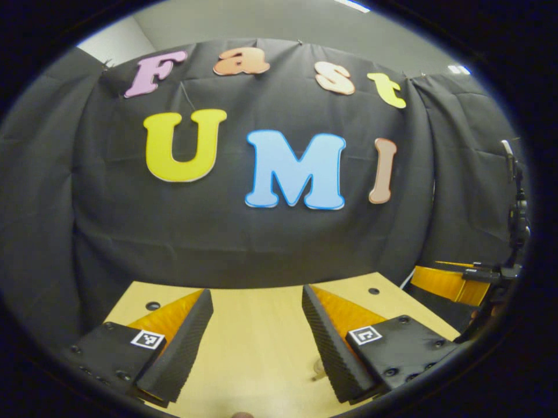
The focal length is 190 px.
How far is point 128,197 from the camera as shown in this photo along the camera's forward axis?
0.43 m

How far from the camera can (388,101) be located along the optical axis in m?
0.52

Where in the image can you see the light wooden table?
[255, 354]

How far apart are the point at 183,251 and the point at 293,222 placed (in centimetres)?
36.0

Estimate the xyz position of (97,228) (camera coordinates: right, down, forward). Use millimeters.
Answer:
(-606, 72, 398)

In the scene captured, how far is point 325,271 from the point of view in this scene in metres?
0.67

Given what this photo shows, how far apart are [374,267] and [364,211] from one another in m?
0.34

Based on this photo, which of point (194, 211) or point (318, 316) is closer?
point (318, 316)

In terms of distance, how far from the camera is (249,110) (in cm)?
45.3

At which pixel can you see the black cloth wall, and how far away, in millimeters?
(232, 232), 541 millimeters

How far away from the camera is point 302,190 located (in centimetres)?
54.9

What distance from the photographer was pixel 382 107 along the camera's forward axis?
525 mm

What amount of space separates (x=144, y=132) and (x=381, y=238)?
956 millimetres

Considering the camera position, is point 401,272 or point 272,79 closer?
point 272,79

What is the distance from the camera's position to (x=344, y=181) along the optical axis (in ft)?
1.88

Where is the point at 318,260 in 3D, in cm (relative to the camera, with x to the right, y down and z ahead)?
(14.6, 21.1, 63.9)

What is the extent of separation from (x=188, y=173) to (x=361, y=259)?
0.73 m

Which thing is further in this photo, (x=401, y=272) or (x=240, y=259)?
(x=401, y=272)

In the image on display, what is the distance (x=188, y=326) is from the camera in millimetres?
74
